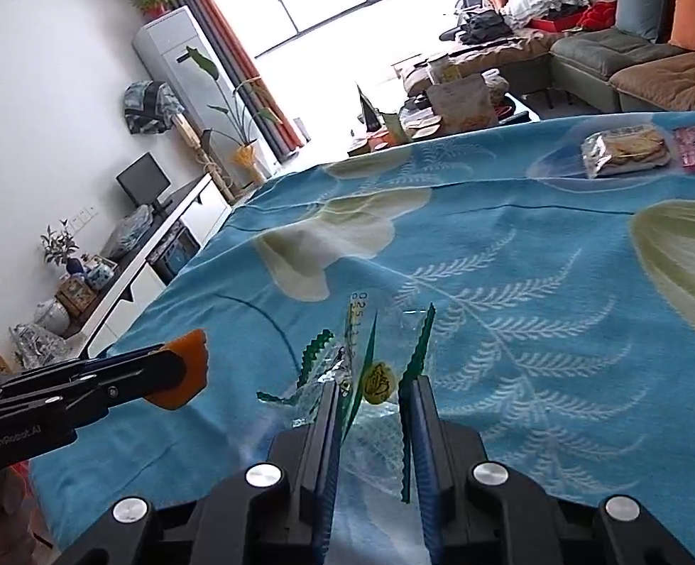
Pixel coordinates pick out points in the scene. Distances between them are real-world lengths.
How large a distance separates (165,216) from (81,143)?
0.789 metres

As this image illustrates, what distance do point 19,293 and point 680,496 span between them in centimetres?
237.3

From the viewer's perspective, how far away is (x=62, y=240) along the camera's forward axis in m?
1.997

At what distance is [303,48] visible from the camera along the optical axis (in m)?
4.574

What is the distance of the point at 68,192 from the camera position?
217.6cm

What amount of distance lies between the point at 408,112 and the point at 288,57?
13.258ft

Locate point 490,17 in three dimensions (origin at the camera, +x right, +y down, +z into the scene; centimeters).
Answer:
(94.7, -181.2, 245.6)

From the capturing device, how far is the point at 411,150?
0.396 metres

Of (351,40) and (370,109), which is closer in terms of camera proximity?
(370,109)

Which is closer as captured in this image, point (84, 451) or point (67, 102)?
point (84, 451)

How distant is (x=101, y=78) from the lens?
2622 mm

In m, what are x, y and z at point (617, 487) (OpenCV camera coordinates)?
(0.089, 0.069, 0.113)

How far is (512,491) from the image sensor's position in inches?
2.73

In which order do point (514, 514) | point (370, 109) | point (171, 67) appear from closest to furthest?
point (514, 514) → point (370, 109) → point (171, 67)

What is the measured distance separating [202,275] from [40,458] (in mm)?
241

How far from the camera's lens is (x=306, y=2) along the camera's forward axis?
14.069 feet

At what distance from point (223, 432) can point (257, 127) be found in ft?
12.196

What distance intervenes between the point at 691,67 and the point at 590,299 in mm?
1526

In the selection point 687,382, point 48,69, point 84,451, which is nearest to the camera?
point 687,382

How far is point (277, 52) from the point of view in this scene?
4.606 m

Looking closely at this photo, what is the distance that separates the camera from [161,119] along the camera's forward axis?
117.07 inches

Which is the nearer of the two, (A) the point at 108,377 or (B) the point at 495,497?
(B) the point at 495,497

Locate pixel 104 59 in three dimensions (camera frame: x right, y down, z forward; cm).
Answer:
(-190.8, -172.3, 268.4)
